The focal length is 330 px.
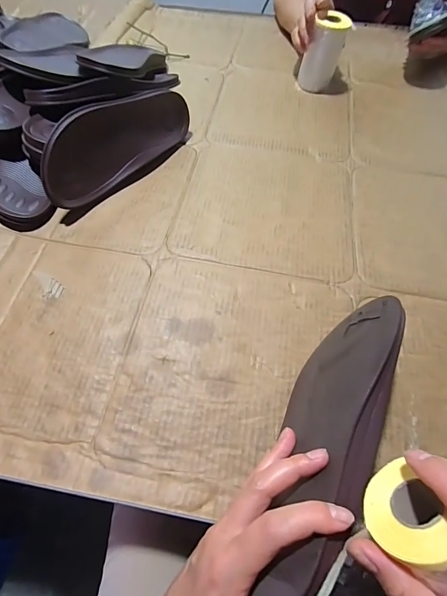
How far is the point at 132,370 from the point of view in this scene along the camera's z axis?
0.339 metres

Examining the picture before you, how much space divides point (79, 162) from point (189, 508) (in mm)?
407

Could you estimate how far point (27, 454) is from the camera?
298 mm

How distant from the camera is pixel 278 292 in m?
0.389

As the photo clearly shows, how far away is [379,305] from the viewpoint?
317mm

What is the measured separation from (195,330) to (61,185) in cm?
24.8

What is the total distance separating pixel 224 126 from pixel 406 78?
40.2 cm

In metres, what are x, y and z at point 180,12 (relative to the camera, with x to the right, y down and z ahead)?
(-0.105, -0.692, 0.795)

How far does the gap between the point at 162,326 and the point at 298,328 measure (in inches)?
5.88

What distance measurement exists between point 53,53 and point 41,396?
0.538 metres

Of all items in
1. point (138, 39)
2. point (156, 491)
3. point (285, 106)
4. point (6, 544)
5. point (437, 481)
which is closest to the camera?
point (437, 481)

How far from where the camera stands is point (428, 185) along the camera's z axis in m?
0.508

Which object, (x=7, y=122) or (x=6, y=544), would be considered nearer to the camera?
(x=7, y=122)

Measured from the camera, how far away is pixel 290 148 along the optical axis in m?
0.539

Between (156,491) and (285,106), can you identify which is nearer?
(156,491)

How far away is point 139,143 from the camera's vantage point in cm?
48.3

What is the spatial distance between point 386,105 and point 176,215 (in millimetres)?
467

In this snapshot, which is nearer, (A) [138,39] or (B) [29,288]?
(B) [29,288]

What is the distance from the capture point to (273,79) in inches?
25.33

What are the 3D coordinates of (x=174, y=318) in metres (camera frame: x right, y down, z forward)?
(-0.054, 0.023, 0.366)

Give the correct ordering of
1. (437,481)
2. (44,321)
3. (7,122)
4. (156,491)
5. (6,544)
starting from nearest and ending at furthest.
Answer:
(437,481) → (156,491) → (44,321) → (7,122) → (6,544)

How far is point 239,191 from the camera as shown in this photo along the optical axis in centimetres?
47.9

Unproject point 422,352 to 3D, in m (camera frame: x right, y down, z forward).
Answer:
(0.213, 0.059, 0.363)
